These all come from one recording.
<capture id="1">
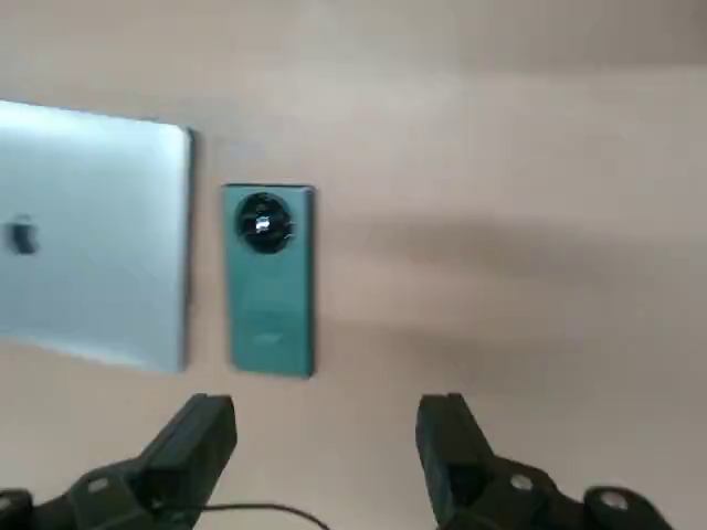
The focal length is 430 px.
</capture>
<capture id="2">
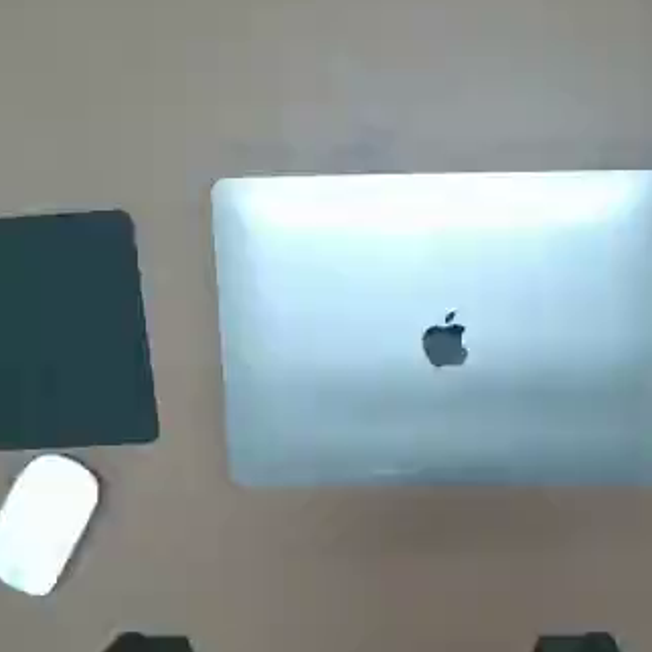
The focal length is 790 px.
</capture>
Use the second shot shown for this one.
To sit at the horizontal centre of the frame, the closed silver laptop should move left.
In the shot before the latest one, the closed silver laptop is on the left.
